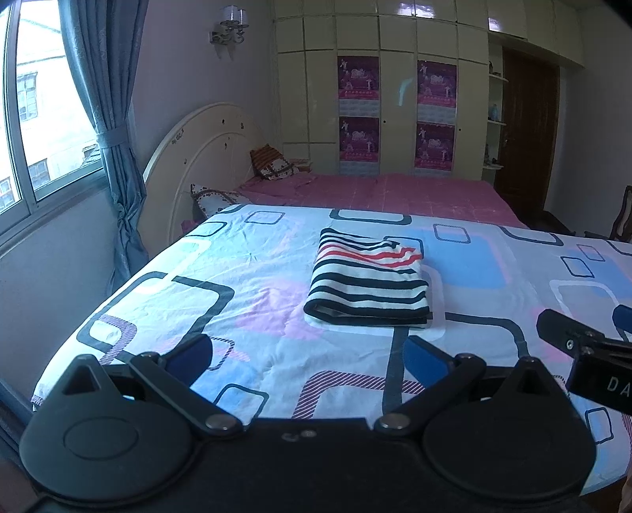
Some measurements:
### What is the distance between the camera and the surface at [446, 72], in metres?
About 2.04 m

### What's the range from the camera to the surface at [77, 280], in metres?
About 0.89 m

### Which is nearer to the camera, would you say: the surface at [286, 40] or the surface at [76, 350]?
The surface at [76, 350]

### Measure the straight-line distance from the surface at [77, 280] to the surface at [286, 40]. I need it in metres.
About 2.65 m

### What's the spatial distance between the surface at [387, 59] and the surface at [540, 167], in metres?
About 2.26 m

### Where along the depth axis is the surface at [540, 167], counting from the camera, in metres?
About 2.59 m

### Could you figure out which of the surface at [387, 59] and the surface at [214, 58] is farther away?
The surface at [387, 59]

